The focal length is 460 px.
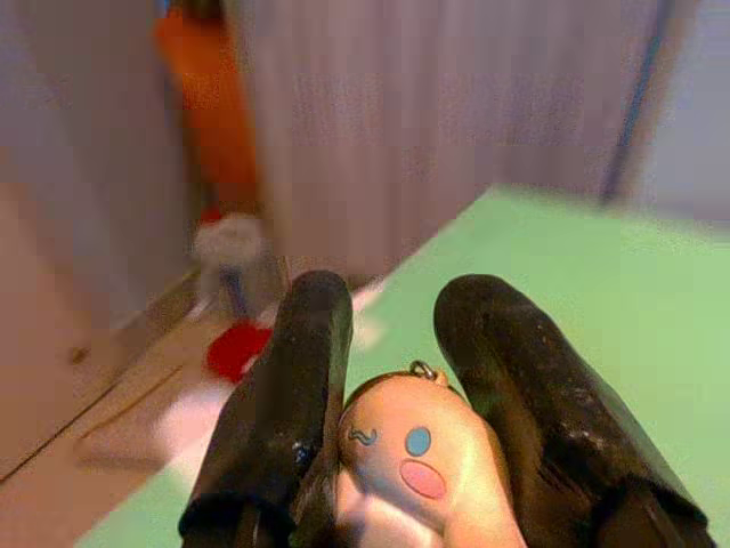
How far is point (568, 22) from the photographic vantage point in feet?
1.57

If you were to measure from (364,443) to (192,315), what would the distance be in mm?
1067

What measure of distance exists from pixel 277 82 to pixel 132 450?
0.66 m

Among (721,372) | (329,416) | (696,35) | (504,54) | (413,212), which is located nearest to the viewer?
(329,416)

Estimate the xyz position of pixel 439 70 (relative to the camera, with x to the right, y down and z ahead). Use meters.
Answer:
(0.091, -0.237, 0.560)

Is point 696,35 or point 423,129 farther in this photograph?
point 423,129

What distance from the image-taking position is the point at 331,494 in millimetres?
63

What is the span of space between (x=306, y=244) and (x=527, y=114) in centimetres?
42.7

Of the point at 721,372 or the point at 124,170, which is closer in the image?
the point at 721,372

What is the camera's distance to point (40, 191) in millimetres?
769

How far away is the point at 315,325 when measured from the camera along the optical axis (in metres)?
0.07

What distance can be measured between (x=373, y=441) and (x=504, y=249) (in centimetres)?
31.3

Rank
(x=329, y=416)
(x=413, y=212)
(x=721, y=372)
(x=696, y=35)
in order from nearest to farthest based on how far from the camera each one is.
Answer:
(x=329, y=416), (x=721, y=372), (x=696, y=35), (x=413, y=212)

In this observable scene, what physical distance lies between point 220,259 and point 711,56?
79.6cm

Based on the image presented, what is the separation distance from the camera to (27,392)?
78.8 centimetres

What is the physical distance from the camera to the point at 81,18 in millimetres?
768

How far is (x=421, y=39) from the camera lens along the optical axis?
55.0 centimetres

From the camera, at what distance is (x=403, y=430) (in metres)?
0.07

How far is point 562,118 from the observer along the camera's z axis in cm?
52.9

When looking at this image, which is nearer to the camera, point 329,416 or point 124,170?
point 329,416

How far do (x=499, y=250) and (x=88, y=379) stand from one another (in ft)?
2.79

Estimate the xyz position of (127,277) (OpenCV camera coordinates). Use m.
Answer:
(-0.471, 0.028, 0.902)

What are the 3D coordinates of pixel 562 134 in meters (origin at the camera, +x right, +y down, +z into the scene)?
(0.233, -0.153, 0.538)
